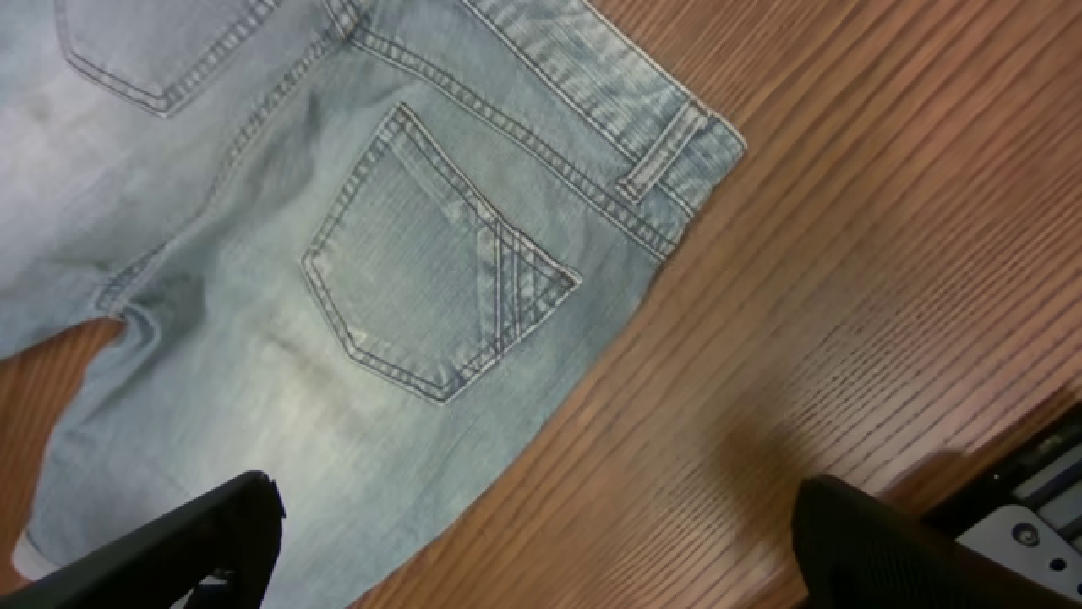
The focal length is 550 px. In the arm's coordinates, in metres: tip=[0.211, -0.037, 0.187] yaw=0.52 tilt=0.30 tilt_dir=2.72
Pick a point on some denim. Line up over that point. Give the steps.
Denim: at (366, 193)
Where the gripper would land: (605, 299)
Gap right in the picture ~ -0.134 m
Gap up in the picture ~ 0.055 m
Picture right, in the arm's axes = (cos(yaw), sin(yaw)) = (cos(0.52), sin(0.52)) = (0.868, 0.497)
Picture up, in the arm's axes = (-sin(yaw), cos(yaw)) = (-0.497, 0.868)
Move = gap right * picture right + gap up * picture up = -0.134 * (0.868, 0.497) + 0.055 * (-0.497, 0.868) = (-0.144, -0.019) m
Goal = tip + move = (0.211, -0.037) + (-0.144, -0.019) = (0.067, -0.056) m
Length of the move = sqrt((-0.144)**2 + (-0.019)**2) = 0.145 m
Already lined up (within 0.02 m)? 0.145 >= 0.02, so no
